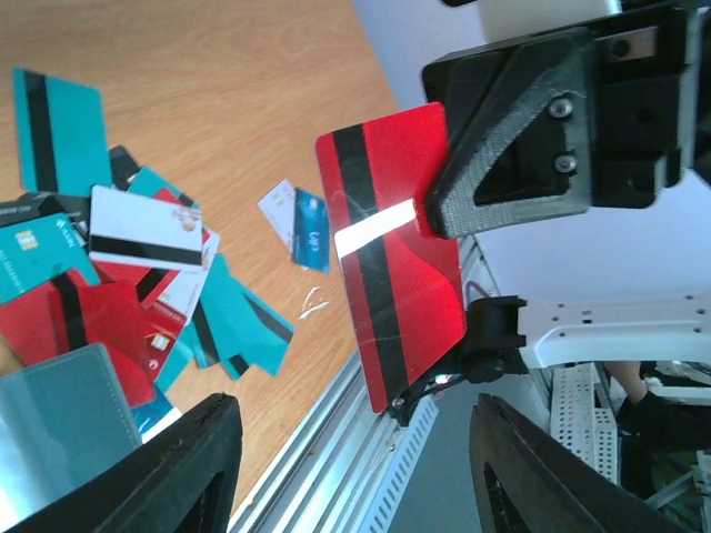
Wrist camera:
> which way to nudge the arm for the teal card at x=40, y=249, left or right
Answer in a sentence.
The lateral correction needed for the teal card at x=40, y=249 is to the left.
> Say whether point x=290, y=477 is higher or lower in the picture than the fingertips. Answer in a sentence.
Point x=290, y=477 is lower in the picture.
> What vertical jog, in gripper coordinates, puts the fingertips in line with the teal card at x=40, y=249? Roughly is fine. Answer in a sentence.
In the gripper's frame, the vertical correction needed to align with the teal card at x=40, y=249 is 4 cm down.
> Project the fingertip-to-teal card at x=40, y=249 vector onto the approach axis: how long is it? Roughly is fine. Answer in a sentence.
The fingertips would draw even with the teal card at x=40, y=249 after a forward move of 17 cm.
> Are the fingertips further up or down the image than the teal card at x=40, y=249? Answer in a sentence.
In the image, the fingertips appear further down.
